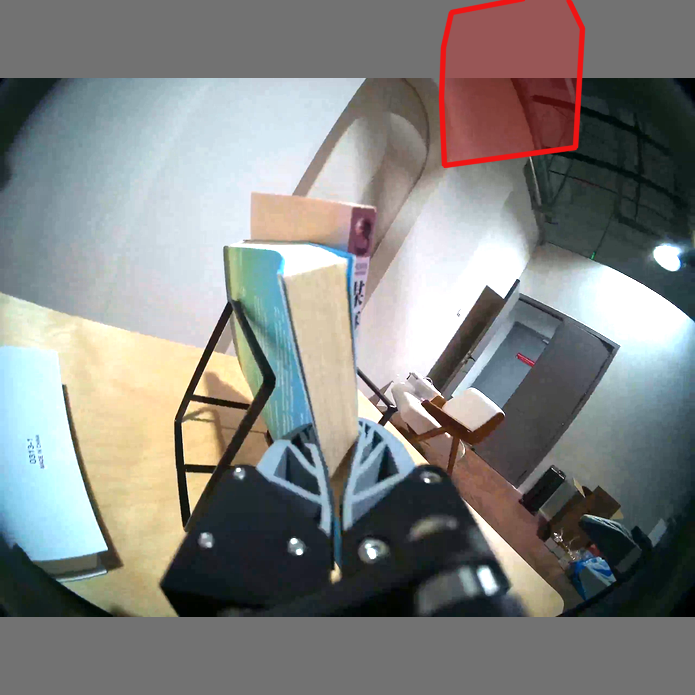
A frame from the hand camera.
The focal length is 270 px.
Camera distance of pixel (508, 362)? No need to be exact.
16 feet

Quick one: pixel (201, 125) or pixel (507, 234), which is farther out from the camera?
pixel (507, 234)

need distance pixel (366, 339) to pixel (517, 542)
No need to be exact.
7 feet

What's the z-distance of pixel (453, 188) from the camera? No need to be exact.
5 feet

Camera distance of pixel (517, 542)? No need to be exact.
6 feet

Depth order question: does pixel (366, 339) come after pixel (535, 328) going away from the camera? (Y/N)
N

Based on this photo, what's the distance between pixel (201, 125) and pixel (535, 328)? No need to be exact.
19 feet

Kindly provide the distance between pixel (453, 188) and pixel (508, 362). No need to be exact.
14 feet

